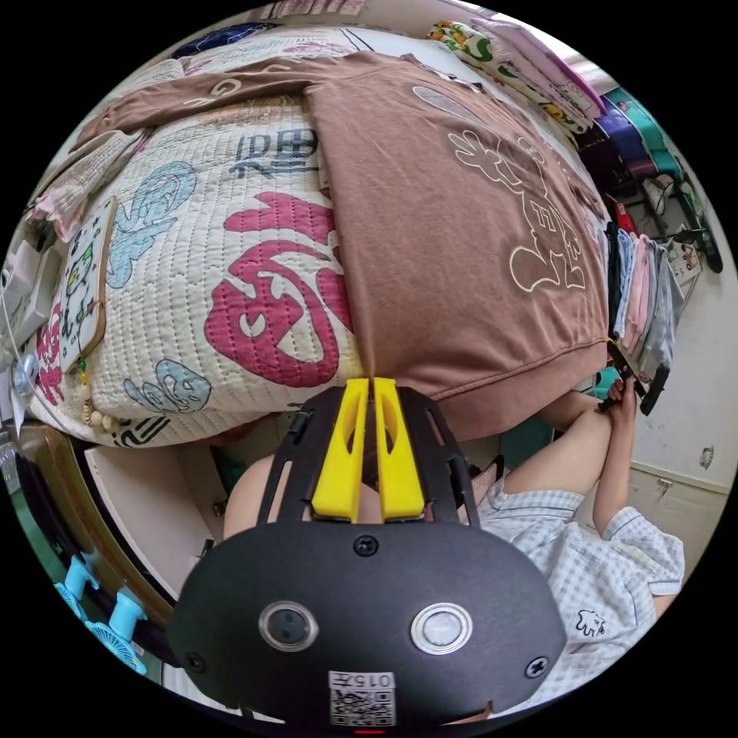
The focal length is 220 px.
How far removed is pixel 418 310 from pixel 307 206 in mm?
162

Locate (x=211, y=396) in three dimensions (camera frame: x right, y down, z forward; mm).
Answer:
(-149, 18, 167)

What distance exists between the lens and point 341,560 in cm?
4.3

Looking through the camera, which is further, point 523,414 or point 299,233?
point 523,414

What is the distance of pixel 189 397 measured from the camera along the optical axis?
0.16 m

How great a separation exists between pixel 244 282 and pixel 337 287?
0.281 feet

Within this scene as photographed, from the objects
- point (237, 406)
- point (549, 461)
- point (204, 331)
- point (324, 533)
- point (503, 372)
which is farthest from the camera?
point (549, 461)

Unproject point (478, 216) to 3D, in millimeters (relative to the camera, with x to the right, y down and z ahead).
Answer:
(142, -214, 221)

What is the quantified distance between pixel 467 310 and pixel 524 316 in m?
0.11

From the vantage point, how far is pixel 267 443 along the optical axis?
0.75m

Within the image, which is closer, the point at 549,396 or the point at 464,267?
the point at 464,267

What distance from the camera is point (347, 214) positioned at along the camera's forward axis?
172 mm

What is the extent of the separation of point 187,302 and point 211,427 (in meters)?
0.22

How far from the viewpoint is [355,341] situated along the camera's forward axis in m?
0.20

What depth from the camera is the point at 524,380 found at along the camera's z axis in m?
0.25

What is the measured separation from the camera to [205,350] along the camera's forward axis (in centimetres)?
15.2

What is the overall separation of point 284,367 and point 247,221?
0.15 metres

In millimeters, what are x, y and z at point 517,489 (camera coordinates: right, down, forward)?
(432, 336, 504)

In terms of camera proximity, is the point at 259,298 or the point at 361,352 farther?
the point at 361,352

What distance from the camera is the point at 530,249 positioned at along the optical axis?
25.4cm

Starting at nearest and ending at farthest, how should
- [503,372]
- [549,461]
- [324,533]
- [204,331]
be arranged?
1. [324,533]
2. [204,331]
3. [503,372]
4. [549,461]

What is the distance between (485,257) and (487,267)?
0.043 feet

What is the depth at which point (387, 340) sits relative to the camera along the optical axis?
0.20 m
